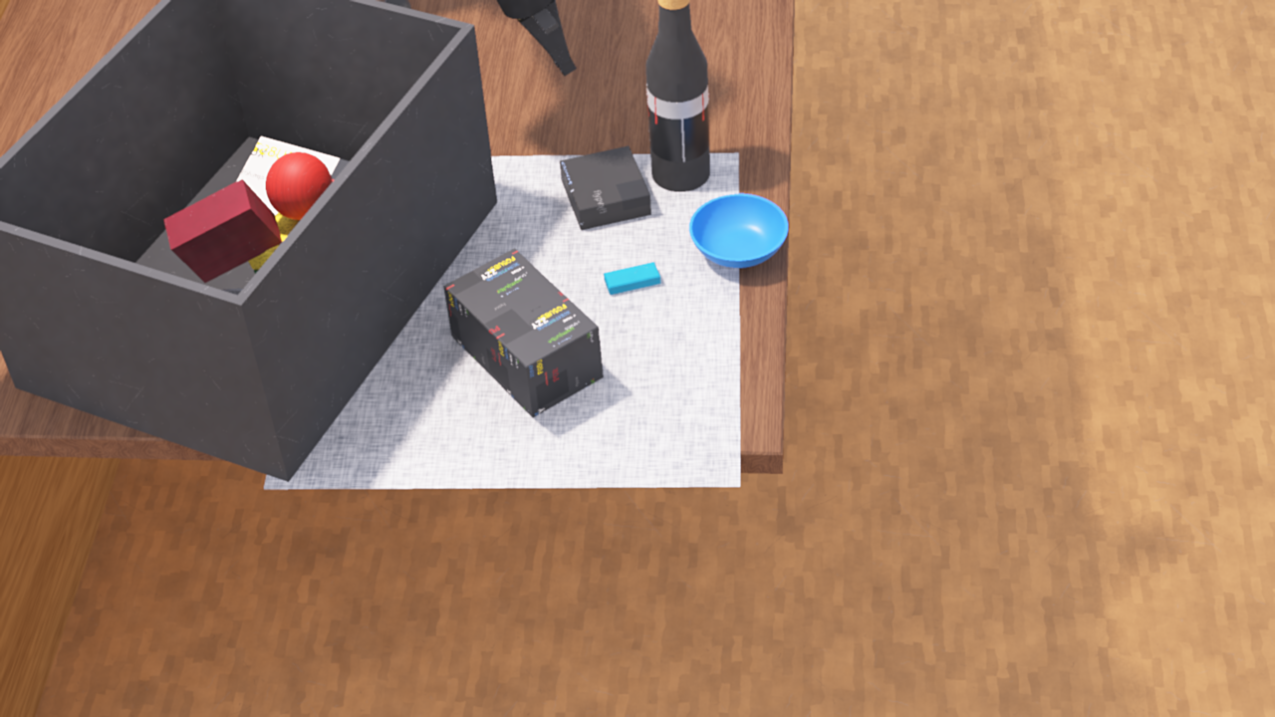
Q: I'd like the distance from the camera to the bowl at <738, 230>.
1) 12.5ft
2) 48.5ft
3) 24.6ft
4) 6.3ft
A: 4
Q: Give me the range from the camera to the box at <524, 332>.
1) 2.8ft
2) 5.8ft
A: 2
Q: Would you say the spot at <689, 20> lies more than 10ft from where the camera is?
1) Yes
2) No
A: 2
Q: Verify: the spot at <742, 14> has smaller depth from the camera than the block at <632, 278>.
1) Yes
2) No
A: 2
Q: how far away is the spot at <488, 62> from the camera in this shot
1) 31.1ft
2) 7.0ft
3) 14.8ft
A: 2
Q: Tell me: the spot at <955, 275> or the spot at <445, 176>, which is nearer the camera?
1) the spot at <445, 176>
2) the spot at <955, 275>
A: 1
Q: Tell me the distance from the camera to the spot at <118, 322>.
1) 8.3ft
2) 3.7ft
3) 2.4ft
4) 5.5ft
A: 4
